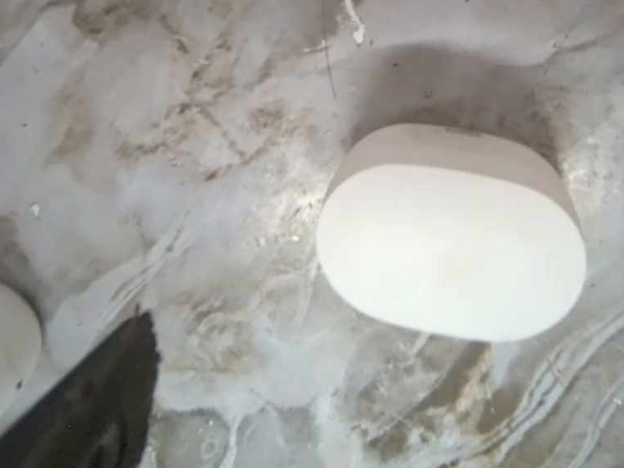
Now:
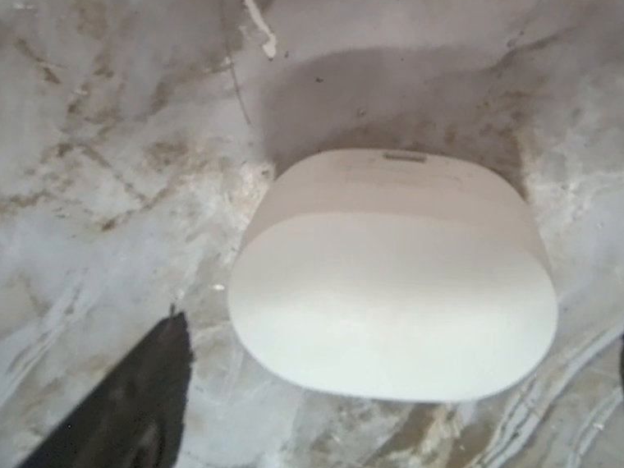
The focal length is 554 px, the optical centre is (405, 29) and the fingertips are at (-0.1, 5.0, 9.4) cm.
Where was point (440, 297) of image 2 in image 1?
[492, 244]
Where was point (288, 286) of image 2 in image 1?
[364, 227]
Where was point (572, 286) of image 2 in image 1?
[599, 264]
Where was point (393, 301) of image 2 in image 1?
[452, 245]
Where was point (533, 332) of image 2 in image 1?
[567, 285]
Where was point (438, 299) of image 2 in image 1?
[489, 246]
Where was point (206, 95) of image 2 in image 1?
[303, 71]
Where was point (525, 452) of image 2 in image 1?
[548, 421]
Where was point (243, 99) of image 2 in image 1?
[332, 77]
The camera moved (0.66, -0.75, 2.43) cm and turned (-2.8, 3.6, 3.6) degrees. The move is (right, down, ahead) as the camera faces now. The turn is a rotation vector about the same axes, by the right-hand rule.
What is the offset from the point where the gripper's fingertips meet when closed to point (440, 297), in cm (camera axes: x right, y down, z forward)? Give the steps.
Same point in image 1: (492, 244)
Lens distortion: small
With the camera's turn undone = (492, 244) rotated by (2.8, -3.6, -3.6) degrees = (468, 207)
Disparity in y = 207 − 297 = -90 px
Pixels from centre = 207 − 29 = 178 px
Depth = (focal length × move down − pixels from centre × move ahead) ÷ disparity = (554 × (-0.75) − 178 × 2.43) ÷ (-90) = (-415.5 − 432.54) ÷ (-90) = -848.04 ÷ (-90) = 9.4 cm
Right of the camera ≈ 0.6 cm
Down from the camera ≈ 4.3 cm
Offset = (right, down, depth) − fingertips = (0.6, 4.3, 9.4) − (-0.1, 5.0, 9.4) = (0.7, -0.7, 0.0) cm
Is that point where the fingertips would close? yes
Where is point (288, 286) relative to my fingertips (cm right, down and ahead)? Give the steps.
Same point in image 1: (364, 227)
Lens distortion: small
With the camera's turn undone = (364, 227) rotated by (2.8, -3.6, -3.6) degrees = (341, 201)
Disparity in y = 201 − 286 = -85 px
Pixels from centre = 201 − 29 = 172 px
Depth = (focal length × move down − pixels from centre × move ahead) ÷ disparity = (554 × (-0.75) − 172 × 2.43) ÷ (-85) = (-415.5 − 417.96) ÷ (-85) = -833.46 ÷ (-85) = 9.8 cm
Right of the camera ≈ -2.1 cm
Down from the camera ≈ 4.3 cm
Offset = (right, down, depth) − fingertips = (-2.1, 4.3, 9.8) − (-0.1, 5.0, 9.4) = (-2.0, -0.7, 0.4) cm
Is that point where the fingertips would close? maybe
